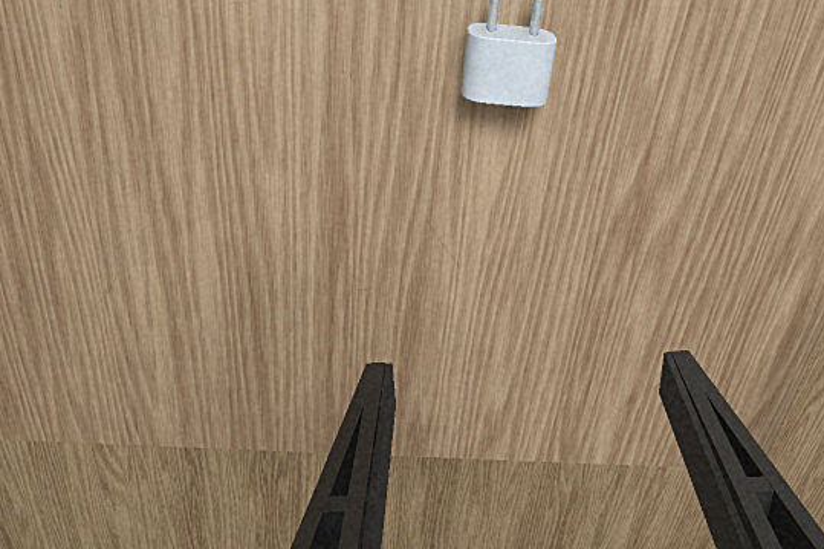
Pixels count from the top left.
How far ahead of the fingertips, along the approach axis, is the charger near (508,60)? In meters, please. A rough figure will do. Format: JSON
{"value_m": 0.20}
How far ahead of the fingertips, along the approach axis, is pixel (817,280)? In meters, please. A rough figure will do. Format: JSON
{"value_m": 0.23}
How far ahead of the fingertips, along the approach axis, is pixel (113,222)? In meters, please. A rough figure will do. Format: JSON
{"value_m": 0.22}
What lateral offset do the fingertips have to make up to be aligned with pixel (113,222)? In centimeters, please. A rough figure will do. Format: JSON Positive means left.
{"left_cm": 19}
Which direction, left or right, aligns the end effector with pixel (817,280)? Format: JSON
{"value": "right"}
